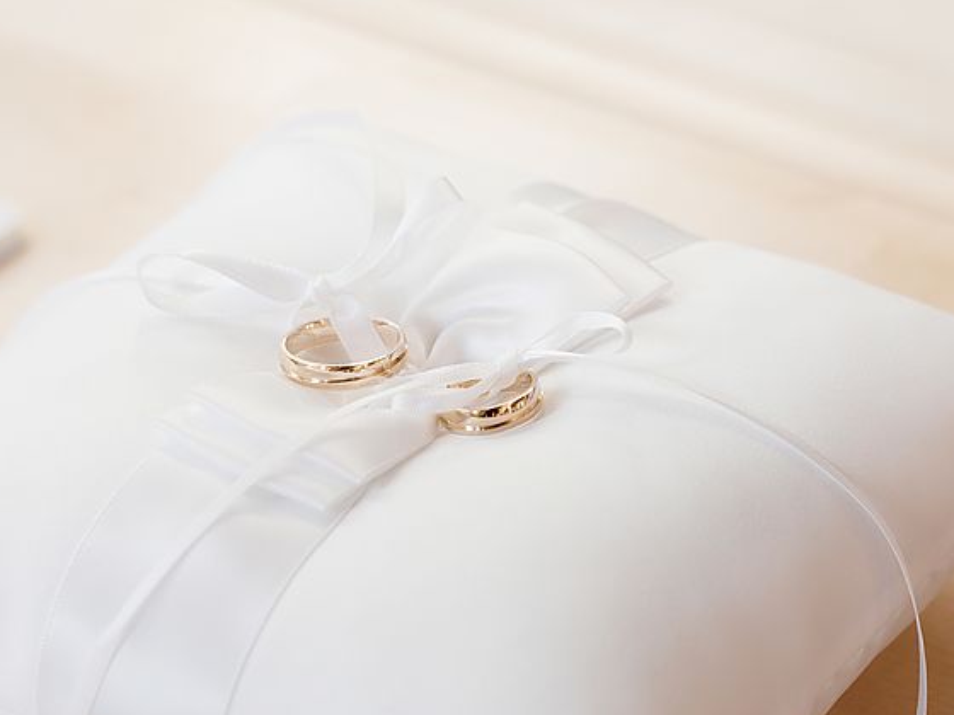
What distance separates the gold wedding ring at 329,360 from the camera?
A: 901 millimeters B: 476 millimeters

B

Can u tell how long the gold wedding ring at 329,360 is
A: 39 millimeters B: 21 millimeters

B

